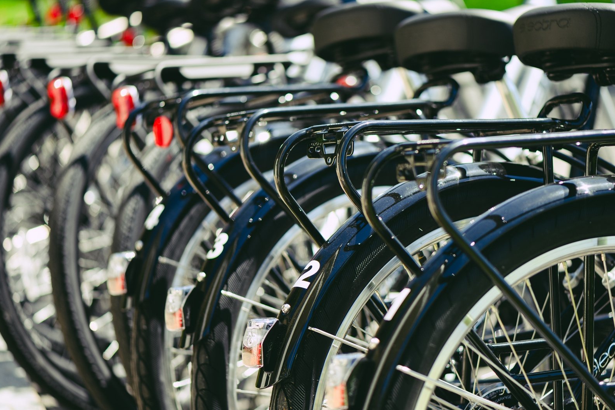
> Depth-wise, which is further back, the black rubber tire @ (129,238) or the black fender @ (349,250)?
The black rubber tire is further.
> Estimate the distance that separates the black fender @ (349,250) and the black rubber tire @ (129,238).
approx 0.82m
